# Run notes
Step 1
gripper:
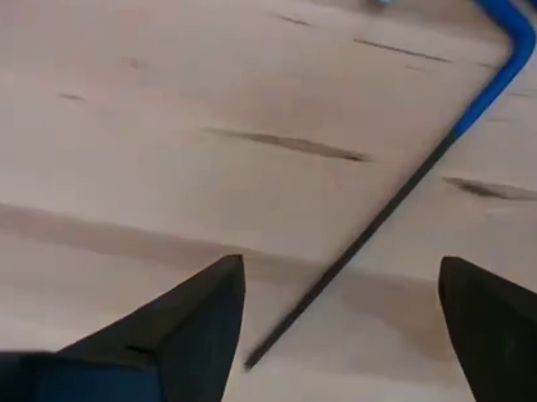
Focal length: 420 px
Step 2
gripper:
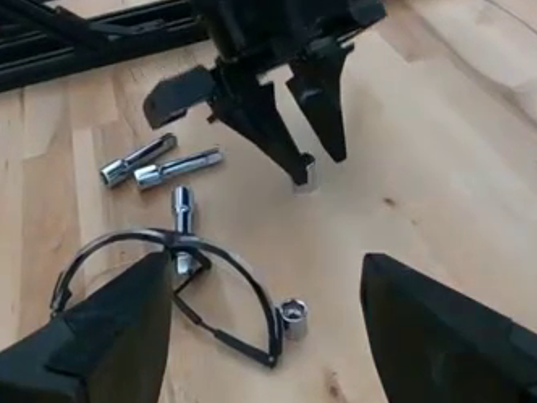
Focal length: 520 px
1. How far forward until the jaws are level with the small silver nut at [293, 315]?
approx. 152mm
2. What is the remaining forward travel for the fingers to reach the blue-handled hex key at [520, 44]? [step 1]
approx. 54mm
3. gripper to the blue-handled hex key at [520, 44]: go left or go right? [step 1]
right
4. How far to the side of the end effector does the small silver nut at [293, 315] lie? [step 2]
31mm to the right
